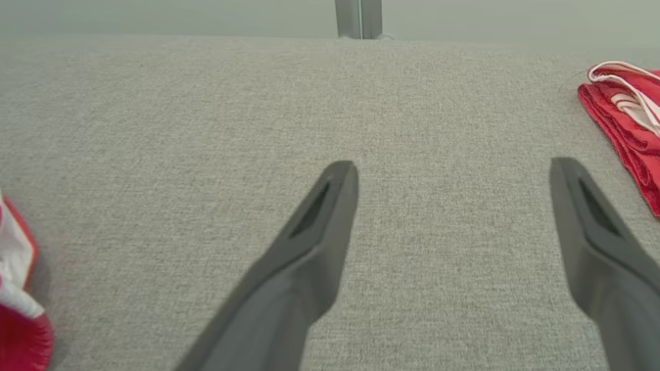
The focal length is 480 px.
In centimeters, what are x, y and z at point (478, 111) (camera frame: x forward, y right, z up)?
(32.6, 10.3, 5.2)

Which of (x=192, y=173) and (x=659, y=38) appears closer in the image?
(x=192, y=173)

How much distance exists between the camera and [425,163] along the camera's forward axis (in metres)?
0.284

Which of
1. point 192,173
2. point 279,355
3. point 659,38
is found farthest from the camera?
point 659,38

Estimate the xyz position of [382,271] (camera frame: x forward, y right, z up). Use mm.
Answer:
(229, 24, -40)

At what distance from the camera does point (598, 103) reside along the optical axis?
30.5 centimetres

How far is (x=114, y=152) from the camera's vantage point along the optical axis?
1.031ft

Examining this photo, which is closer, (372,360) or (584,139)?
(372,360)

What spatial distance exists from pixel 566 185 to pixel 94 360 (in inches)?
7.78

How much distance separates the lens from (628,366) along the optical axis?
0.207 feet

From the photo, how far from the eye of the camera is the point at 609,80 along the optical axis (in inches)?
12.09

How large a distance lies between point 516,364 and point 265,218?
139mm

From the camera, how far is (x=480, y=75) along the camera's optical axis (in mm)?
375

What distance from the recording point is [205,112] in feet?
1.132

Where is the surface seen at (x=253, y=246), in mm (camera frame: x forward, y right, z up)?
(248, -36, -29)

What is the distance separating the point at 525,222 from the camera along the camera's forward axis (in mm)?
242

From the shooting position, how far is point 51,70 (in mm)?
418

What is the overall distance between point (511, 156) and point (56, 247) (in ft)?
0.797

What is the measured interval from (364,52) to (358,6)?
36.1cm

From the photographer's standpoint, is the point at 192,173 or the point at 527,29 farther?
the point at 527,29

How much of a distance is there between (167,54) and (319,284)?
0.397m

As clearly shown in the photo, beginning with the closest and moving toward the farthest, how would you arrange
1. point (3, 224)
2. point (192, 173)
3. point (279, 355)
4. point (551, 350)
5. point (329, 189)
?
point (279, 355)
point (329, 189)
point (551, 350)
point (3, 224)
point (192, 173)

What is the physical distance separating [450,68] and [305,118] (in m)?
0.140
